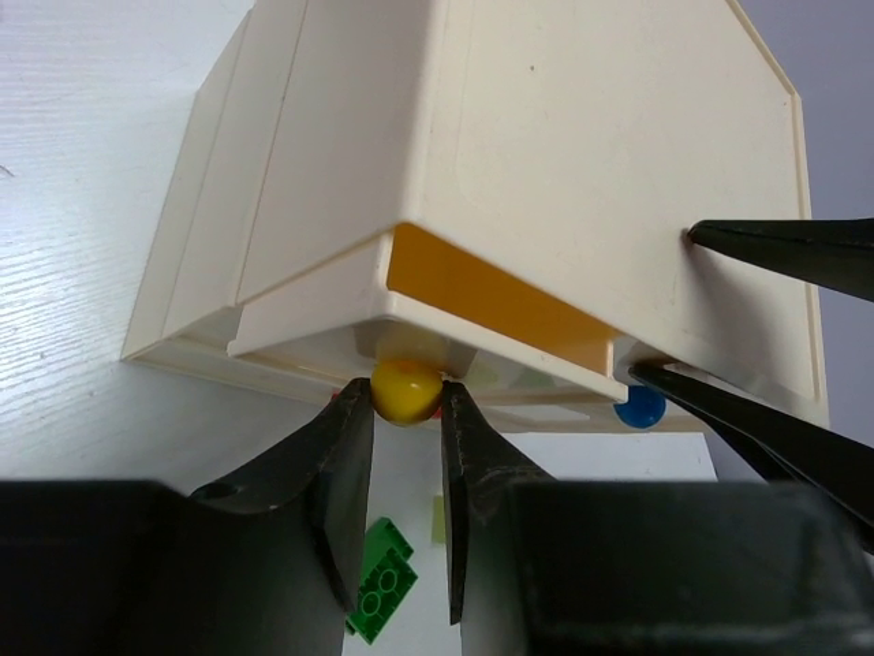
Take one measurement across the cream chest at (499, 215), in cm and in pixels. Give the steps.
Actual span ≈ 31.1 cm
Edge pixels: (163, 215), (810, 215)
Span in pixels = 810 − 163 = 647 px
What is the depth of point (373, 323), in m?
0.097
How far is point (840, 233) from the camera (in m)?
0.139
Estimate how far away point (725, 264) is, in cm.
18.0
